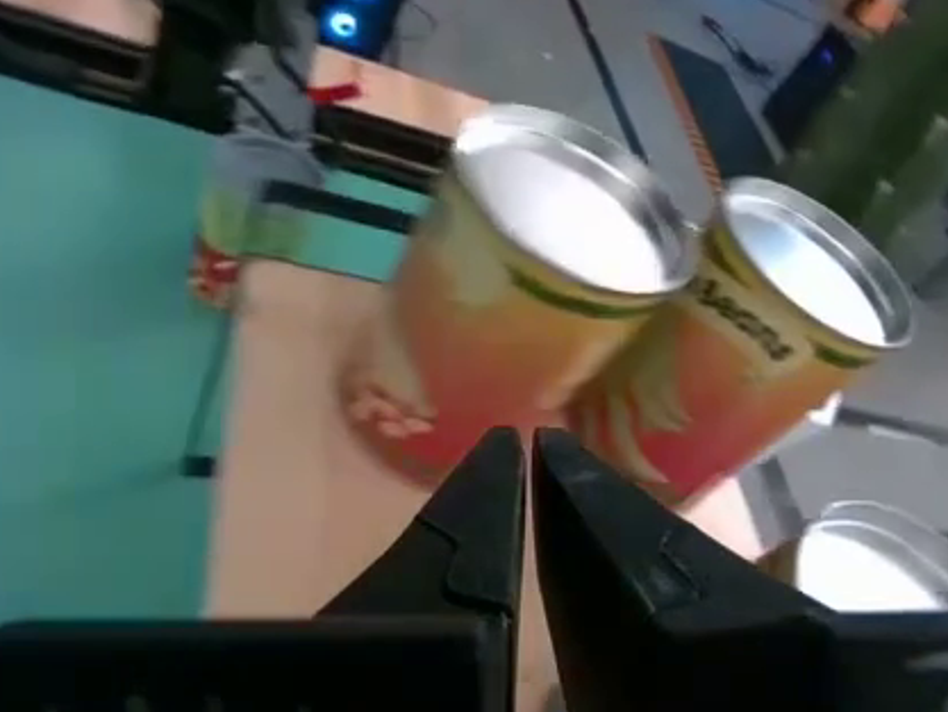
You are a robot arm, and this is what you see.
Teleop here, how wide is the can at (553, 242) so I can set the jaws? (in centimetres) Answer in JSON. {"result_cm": 6.0}
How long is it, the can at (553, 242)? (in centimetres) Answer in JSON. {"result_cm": 11.3}
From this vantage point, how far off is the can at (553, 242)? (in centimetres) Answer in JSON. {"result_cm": 16.9}
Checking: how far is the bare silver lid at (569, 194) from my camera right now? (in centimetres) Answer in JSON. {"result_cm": 18.5}
